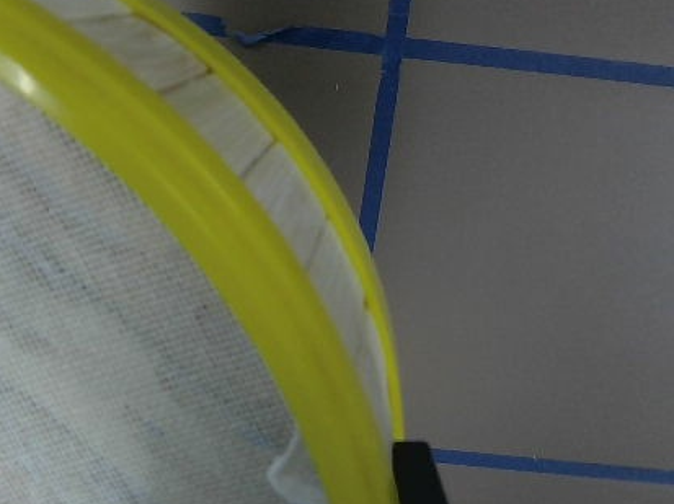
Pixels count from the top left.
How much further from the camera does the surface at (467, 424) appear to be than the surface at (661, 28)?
around 3 inches

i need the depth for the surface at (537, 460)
around 18 inches

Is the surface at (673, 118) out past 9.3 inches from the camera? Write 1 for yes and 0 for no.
1

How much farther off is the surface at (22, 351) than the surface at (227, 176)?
around 2 inches

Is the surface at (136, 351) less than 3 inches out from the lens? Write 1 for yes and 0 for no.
0

